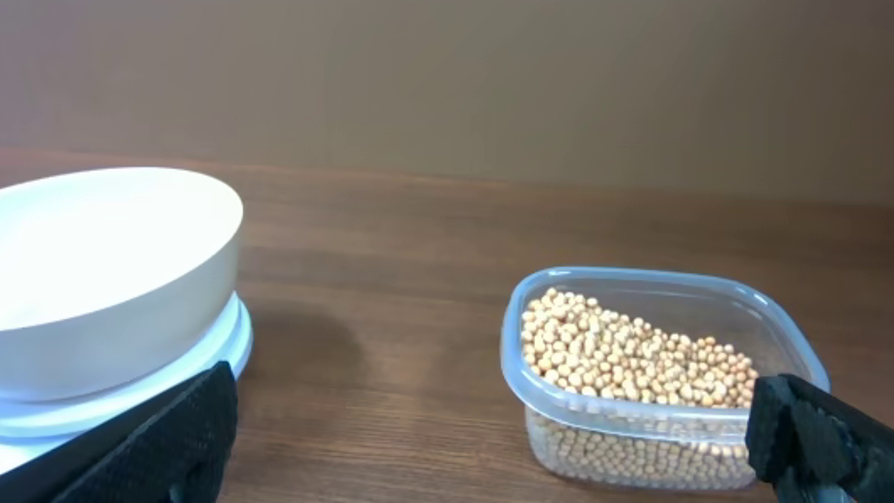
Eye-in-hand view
Which side should I shove the white scale at [19, 429] from, right or left, so it slides out of the frame across the closer side edge?
Answer: right
Ignoring the half of the frame that the white bowl at [105, 243] is missing from, which half remains to look at, right or left?
Answer: left
Which way, right or left, is the correct direction to pan the camera to centre the white bowl at [105, 243]?
Answer: left
